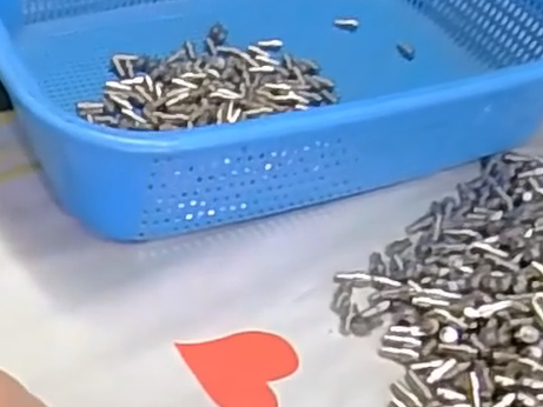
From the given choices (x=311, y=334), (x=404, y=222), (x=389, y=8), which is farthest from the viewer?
(x=389, y=8)

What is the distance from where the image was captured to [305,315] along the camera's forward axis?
0.304 m

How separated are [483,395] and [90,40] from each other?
10.23 inches

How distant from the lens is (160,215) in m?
0.313

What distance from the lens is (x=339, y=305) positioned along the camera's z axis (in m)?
0.309

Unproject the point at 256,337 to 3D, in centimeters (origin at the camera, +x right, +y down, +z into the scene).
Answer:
(-0.6, 4.9, 29.2)

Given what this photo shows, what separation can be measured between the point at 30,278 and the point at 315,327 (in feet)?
0.366

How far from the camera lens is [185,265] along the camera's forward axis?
312mm

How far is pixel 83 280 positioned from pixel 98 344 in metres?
0.032

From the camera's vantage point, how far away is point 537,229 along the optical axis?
339 millimetres

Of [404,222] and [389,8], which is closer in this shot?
[404,222]

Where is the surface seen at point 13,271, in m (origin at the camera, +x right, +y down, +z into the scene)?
(-0.102, 0.027, 0.297)

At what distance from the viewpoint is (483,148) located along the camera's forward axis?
391 millimetres

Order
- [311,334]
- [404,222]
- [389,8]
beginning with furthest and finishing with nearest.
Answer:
[389,8] > [404,222] > [311,334]

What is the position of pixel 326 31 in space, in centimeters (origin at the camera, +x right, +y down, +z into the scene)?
(3.3, -10.8, 49.9)

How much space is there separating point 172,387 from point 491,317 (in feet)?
0.389

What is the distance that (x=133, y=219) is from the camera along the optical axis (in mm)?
313

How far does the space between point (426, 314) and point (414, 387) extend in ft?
0.100

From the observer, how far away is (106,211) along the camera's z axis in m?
0.316

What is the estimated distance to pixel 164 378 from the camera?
269 millimetres

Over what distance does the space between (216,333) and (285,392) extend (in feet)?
0.110

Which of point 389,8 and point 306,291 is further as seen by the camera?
point 389,8
